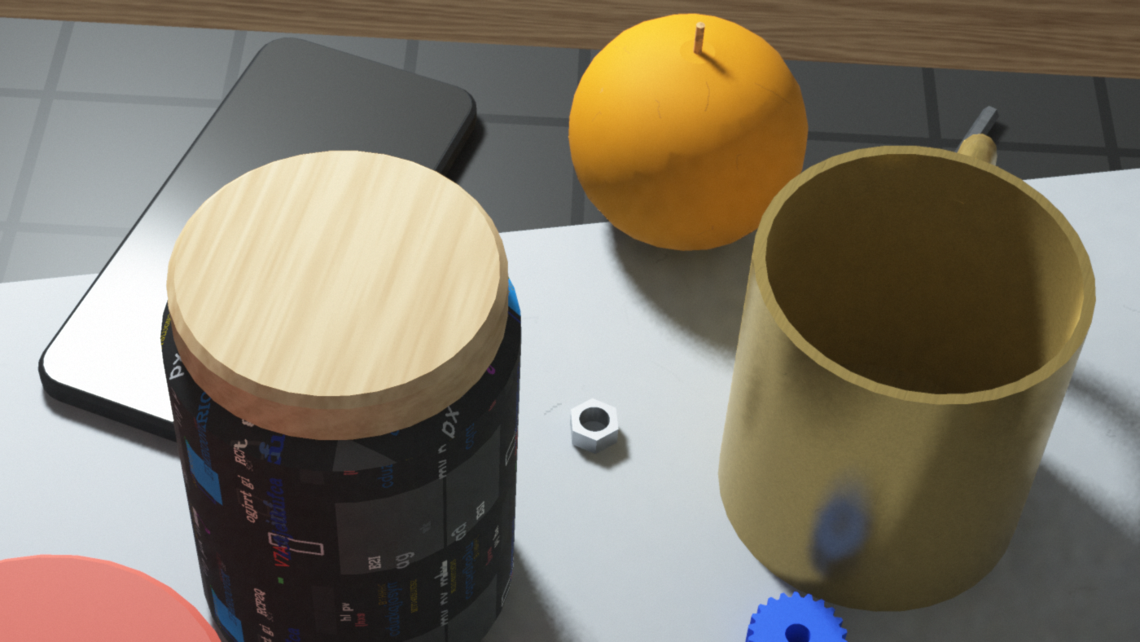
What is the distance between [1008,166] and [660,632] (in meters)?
0.211

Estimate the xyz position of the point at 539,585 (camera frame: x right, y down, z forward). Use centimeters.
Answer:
(-0.8, 7.1, 55.6)

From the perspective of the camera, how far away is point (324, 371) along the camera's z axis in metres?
0.442

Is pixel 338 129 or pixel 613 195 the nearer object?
pixel 613 195

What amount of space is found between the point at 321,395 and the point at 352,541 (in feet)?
0.158

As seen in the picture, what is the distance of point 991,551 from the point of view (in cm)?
55.2

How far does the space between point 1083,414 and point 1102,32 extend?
1.455 meters

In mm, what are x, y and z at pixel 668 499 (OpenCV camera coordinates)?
(27, 49, 575)

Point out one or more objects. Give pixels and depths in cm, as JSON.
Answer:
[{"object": "nut", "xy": [597, 415], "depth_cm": 58.9}, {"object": "mug", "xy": [908, 316], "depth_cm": 58.5}]

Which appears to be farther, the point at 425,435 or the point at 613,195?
the point at 613,195

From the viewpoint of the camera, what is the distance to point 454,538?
0.488 m

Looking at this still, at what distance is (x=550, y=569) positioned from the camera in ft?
1.835

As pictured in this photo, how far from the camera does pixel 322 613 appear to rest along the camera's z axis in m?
0.496

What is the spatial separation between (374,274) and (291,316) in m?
0.021

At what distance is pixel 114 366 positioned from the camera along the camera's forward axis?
587 millimetres

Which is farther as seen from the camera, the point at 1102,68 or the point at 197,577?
the point at 1102,68

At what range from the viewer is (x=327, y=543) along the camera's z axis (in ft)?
1.547

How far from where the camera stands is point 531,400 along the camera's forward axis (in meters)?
0.595
